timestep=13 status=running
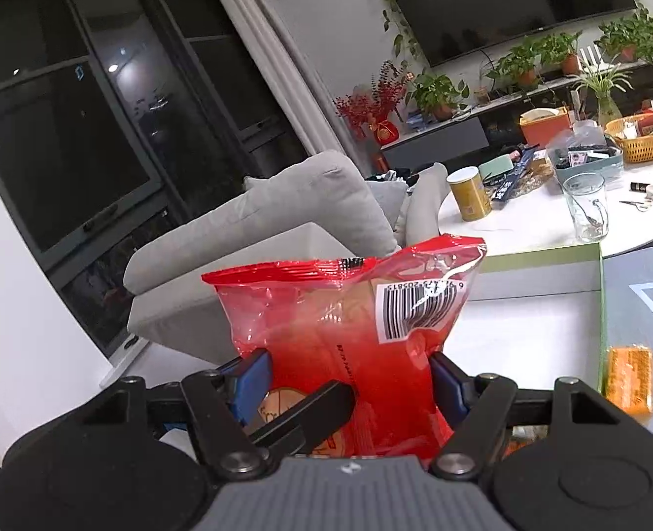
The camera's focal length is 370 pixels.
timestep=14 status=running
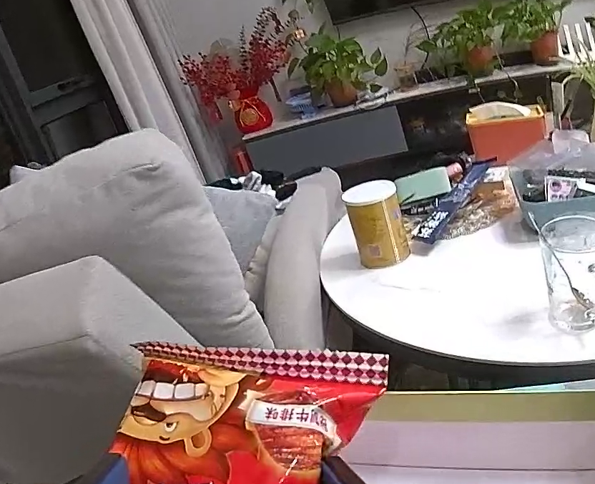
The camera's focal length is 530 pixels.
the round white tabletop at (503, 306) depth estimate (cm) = 61.9
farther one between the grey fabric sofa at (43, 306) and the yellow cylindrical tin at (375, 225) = yellow cylindrical tin
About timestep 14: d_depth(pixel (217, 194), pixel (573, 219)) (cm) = 14.3
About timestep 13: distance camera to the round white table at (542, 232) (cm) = 64.3
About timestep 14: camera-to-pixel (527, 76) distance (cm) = 191.9
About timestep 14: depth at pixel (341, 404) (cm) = 13.7
